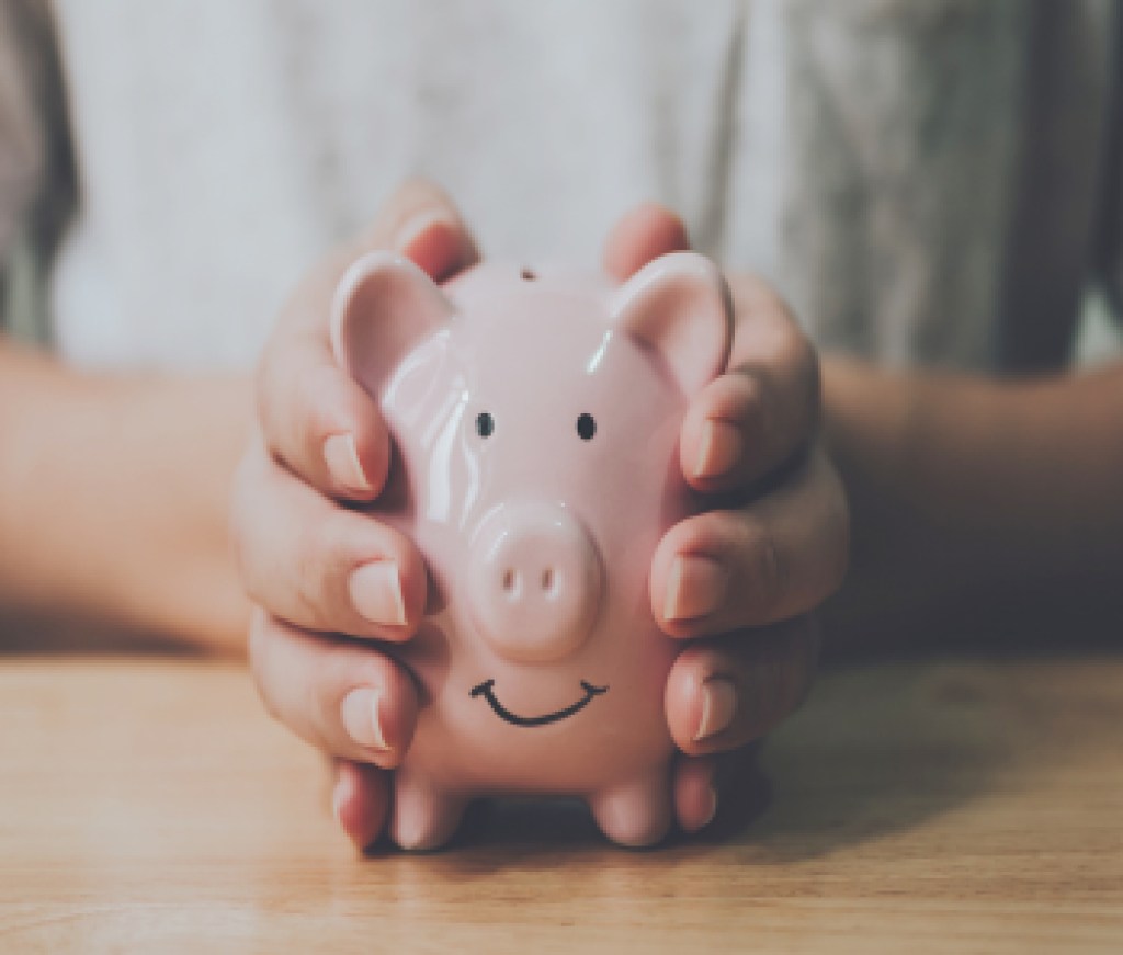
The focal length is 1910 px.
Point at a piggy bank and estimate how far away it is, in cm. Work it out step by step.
Position in the image: (534, 522)
Edges: (530, 271), (540, 792)
Size in pixels = √((540 - 530)² + (792 - 271)²) = 521 px
Actual size ≈ 7.6 cm
Depth = focal length × actual size / size in pixels = 1910 × 7.6 / 521 = 27.9 cm
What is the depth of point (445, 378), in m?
0.281
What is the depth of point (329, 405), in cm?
27.9
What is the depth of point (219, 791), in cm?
32.0
